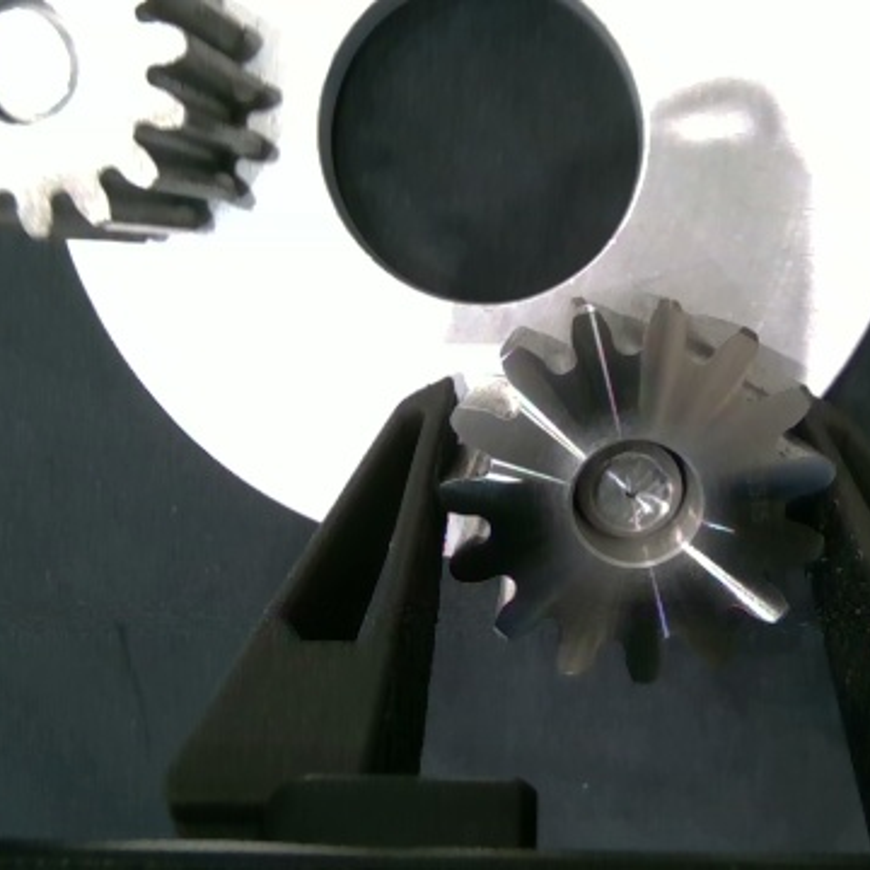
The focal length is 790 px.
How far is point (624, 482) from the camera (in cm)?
9.8
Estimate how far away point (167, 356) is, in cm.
13.3
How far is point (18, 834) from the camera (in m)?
0.160
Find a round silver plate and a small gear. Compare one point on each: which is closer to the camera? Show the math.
Round silver plate: at (276, 337), depth ≈ 13.2 cm
Small gear: at (636, 479), depth ≈ 9.8 cm
Compare the depths: 9.8 < 13.2
Closer: small gear
